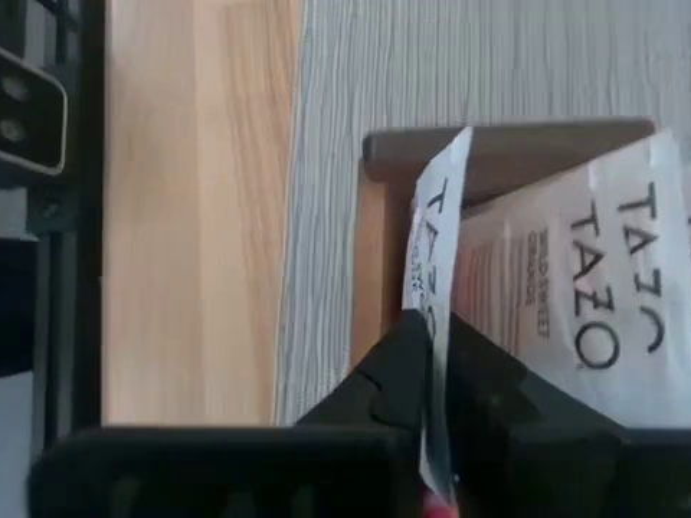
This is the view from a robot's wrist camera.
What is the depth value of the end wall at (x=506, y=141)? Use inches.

Close to 4.1 in.

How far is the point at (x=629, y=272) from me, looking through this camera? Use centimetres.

Around 8.4 cm.

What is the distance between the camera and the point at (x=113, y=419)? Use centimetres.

The camera is 19.5 cm from the point at (x=113, y=419).

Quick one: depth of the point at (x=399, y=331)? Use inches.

Estimated at 3.5 in.

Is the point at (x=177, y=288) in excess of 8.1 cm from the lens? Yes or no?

Yes.

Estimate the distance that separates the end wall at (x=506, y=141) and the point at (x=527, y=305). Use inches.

Roughly 1.5 in.

